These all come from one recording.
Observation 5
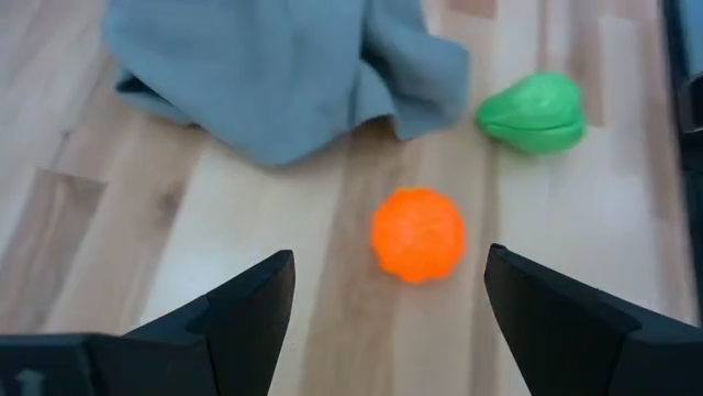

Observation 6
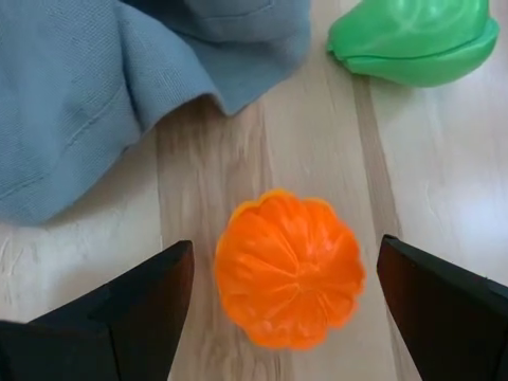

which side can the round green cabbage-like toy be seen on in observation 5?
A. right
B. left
A.
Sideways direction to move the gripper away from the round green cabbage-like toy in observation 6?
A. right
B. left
B.
